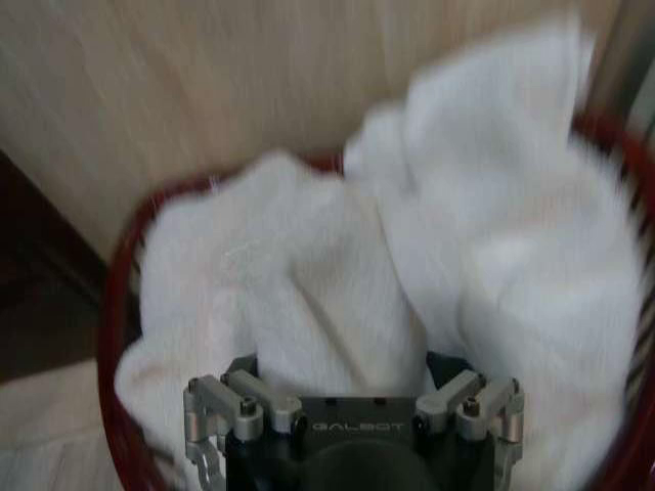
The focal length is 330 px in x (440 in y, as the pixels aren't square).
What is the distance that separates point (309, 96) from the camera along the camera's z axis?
26.4 centimetres

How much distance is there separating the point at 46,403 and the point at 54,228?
57.4 cm

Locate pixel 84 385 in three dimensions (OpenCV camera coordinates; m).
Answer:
(-0.528, 0.218, 0.692)

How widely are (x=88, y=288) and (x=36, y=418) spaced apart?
1.764 feet

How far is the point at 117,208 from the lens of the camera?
1.023 ft

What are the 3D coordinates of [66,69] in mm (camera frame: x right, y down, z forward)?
(-192, -98, 235)

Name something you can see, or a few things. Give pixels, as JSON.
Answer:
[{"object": "towel", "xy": [408, 267]}]

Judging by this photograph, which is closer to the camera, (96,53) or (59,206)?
(96,53)

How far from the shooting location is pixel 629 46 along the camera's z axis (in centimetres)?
23.7

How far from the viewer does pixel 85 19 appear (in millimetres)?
218

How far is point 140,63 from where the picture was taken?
237mm

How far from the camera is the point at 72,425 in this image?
0.661 m

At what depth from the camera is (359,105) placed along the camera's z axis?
0.272 metres

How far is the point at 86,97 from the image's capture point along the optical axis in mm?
248

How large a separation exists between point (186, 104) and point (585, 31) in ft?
1.019

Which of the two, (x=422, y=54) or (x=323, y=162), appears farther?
(x=323, y=162)

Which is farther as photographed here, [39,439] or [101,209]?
[39,439]

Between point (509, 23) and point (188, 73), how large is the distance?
0.241 meters
